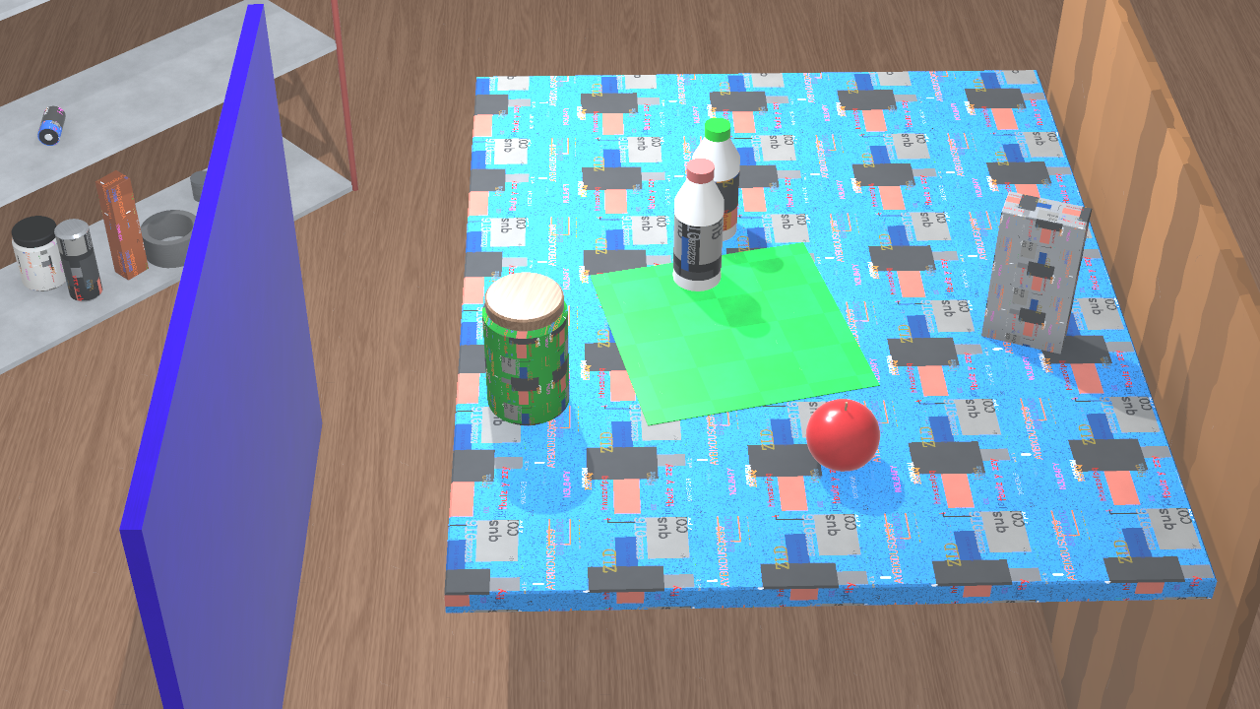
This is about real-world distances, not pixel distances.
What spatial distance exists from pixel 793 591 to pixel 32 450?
4.818 feet

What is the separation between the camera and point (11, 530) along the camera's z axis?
2.69 metres

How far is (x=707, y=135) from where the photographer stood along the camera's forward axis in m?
2.12

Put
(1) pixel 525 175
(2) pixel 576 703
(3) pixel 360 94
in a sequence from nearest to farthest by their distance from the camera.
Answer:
(1) pixel 525 175 → (2) pixel 576 703 → (3) pixel 360 94

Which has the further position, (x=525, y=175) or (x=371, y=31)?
(x=371, y=31)

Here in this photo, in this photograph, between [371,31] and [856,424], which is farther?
[371,31]

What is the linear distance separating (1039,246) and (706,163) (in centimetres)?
36.4

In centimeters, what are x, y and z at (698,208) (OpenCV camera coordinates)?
(7.4, -15.9, 205.2)

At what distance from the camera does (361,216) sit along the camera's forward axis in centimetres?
326.5

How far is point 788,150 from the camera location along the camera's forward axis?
2335 millimetres

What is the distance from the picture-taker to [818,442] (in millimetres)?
1872

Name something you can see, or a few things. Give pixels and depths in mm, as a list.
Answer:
- box (1035, 272): 1988 mm

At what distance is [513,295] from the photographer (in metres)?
1.89

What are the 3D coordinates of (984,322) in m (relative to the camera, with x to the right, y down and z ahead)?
(0.385, -0.035, 2.053)

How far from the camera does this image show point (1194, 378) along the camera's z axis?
1.93 m

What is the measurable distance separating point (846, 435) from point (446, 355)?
1235 millimetres

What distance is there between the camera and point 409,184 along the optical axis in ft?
10.94

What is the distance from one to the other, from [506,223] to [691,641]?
26.34 inches
